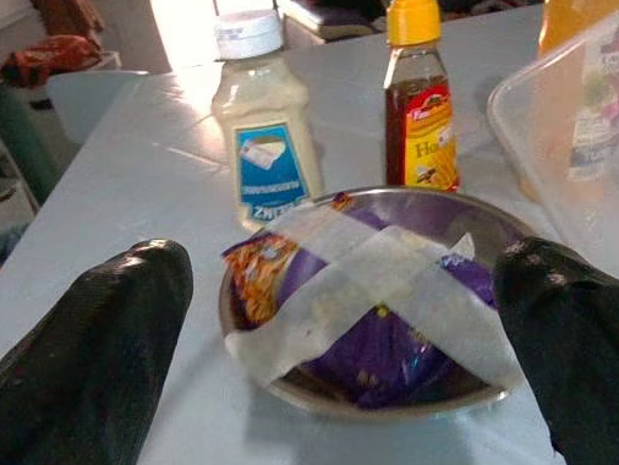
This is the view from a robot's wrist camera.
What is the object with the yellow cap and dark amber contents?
It is a bottle of honey.
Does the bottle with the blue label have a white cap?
Yes, it does.
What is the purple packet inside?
The purple packet is in a round metal bowl.
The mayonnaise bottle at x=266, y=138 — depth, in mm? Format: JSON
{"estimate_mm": 308}
